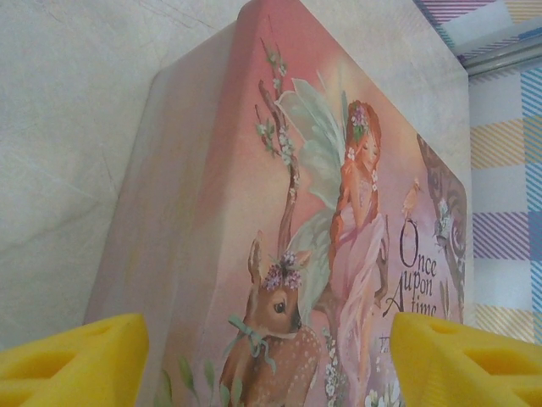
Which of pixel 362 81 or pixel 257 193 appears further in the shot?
pixel 362 81

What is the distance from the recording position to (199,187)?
0.348 ft

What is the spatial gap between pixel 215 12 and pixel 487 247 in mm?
660

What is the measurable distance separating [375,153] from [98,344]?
0.14 meters

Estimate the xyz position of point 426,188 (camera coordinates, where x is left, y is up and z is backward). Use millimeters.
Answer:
(-101, 10, -209)

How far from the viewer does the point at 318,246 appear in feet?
0.41

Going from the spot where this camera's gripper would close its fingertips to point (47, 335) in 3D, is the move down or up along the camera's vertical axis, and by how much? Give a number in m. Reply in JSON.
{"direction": "down", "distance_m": 0.019}

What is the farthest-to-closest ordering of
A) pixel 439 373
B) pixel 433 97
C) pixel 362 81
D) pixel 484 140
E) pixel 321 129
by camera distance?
pixel 484 140 > pixel 433 97 > pixel 362 81 > pixel 321 129 > pixel 439 373

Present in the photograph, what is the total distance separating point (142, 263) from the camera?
4.80 inches

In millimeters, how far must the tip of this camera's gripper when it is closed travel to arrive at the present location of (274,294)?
15

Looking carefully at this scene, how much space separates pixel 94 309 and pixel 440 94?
54.5cm

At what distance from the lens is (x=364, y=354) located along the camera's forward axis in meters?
0.15

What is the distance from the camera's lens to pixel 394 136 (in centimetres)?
17.9

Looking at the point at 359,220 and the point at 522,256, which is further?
the point at 522,256

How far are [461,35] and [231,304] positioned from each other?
0.69 metres

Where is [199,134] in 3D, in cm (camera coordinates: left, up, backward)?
(2.3, 2.5, -11.7)

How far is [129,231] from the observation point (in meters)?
0.14

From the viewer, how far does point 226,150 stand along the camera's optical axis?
10.1 cm

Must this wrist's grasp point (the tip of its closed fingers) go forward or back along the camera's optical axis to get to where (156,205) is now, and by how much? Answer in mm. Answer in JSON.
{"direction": "forward", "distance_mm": 34}

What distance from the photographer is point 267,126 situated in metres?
0.11

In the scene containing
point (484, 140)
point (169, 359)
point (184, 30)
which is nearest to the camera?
point (169, 359)

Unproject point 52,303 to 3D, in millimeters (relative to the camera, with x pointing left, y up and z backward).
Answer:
(89, -41, -137)

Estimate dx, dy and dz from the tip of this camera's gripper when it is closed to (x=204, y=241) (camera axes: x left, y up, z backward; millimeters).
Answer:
(19, 24, -5)

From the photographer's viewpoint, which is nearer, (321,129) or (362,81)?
(321,129)

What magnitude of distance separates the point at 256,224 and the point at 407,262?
0.391 feet

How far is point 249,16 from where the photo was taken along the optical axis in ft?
0.37
